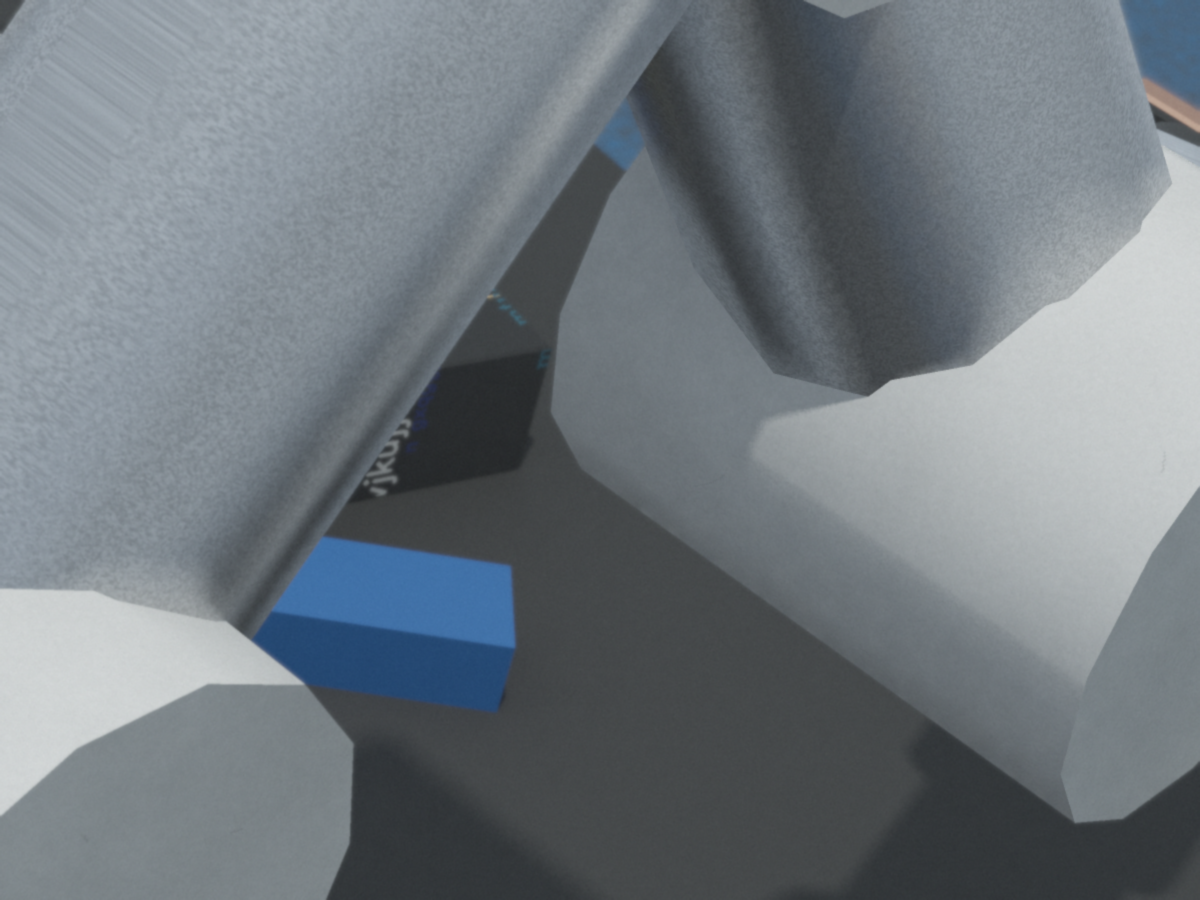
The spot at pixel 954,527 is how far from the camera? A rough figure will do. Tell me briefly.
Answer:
Around 0.44 meters.
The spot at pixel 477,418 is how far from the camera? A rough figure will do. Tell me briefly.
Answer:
Around 0.81 meters.
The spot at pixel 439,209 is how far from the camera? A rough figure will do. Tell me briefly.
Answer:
Around 0.38 meters.
